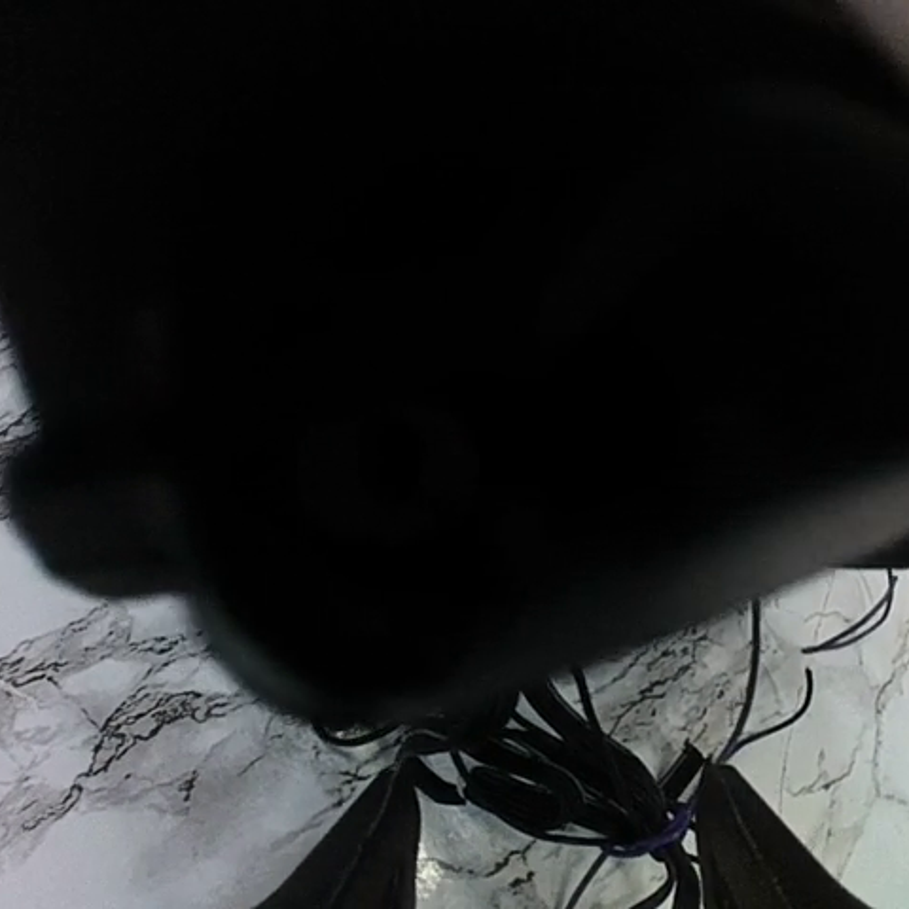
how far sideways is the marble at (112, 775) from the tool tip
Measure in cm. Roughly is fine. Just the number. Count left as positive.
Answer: 11
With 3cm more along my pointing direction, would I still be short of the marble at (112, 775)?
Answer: No.
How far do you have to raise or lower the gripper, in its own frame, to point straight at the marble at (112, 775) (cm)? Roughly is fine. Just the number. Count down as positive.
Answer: 3
